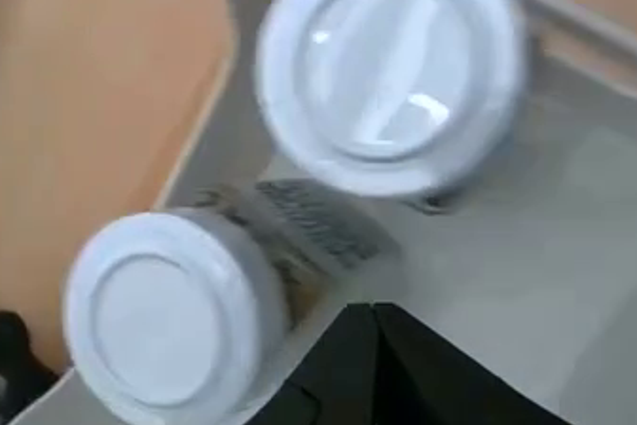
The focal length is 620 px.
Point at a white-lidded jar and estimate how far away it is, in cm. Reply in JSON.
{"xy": [391, 65], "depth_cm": 10.0}
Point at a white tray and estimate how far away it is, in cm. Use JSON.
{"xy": [628, 272], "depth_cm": 19.4}
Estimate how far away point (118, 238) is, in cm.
11.8
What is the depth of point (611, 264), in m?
0.195
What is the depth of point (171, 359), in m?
0.117
